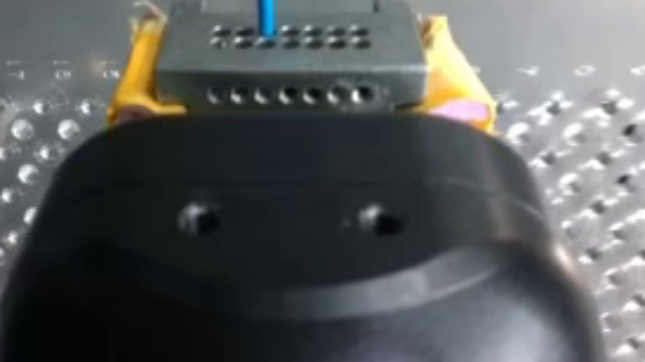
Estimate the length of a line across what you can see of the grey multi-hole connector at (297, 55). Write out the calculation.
Actual size ≈ 4.2 cm
Edge pixels: (161, 55), (422, 55)
Apparent size = 422 - 161 = 261 px
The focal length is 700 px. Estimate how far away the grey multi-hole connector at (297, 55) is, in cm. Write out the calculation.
Depth = focal length * actual size / apparent size = 700 * 4.2 / 261 = 11.3 cm
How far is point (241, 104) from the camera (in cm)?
11.5
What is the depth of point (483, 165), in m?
0.081
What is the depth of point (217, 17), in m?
0.125
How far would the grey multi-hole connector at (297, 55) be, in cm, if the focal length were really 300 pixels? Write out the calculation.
Depth = focal length * actual size / apparent size = 300 * 4.2 / 261 = 4.8 cm
